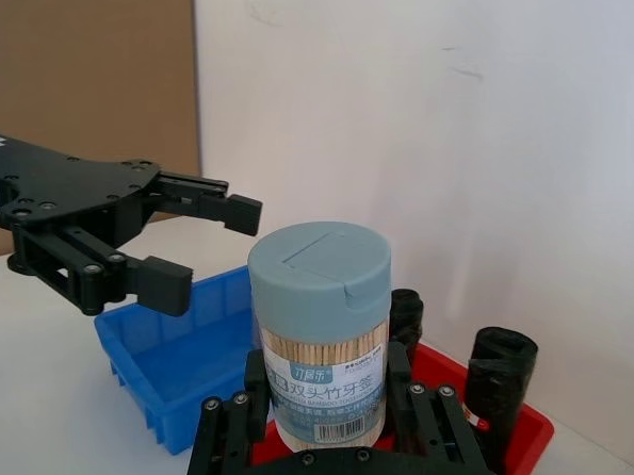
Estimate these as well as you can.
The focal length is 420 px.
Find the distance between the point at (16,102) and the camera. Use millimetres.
From where the picture was taken, the point at (16,102) is about 657 millimetres away.
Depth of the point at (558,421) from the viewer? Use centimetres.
Measured from the camera, the point at (558,421) is 47.4 centimetres away.
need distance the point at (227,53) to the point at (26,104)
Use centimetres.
The estimated distance from the point at (26,104) to the point at (227,53) is 33.8 centimetres.
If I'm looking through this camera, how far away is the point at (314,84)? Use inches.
The range from the camera to the point at (314,84) is 24.2 inches.
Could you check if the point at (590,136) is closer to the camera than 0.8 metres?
yes
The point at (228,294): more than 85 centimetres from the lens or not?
no
